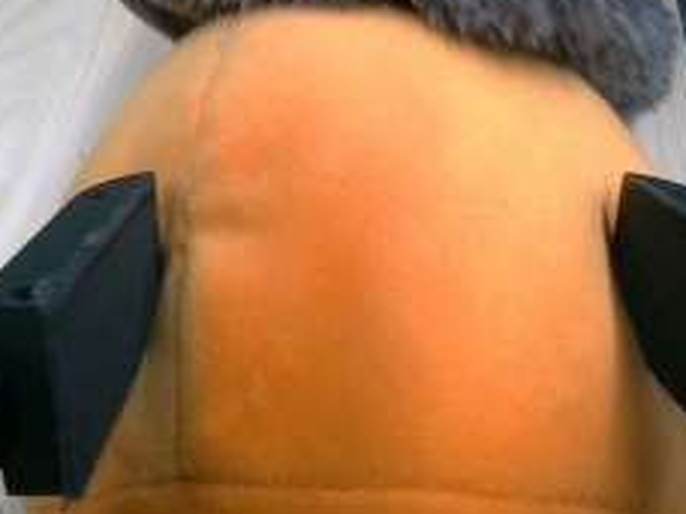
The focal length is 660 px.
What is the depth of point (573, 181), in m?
0.093
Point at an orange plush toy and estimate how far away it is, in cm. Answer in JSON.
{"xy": [395, 383], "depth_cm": 7.6}
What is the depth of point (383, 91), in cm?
9.0
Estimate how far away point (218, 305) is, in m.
0.084
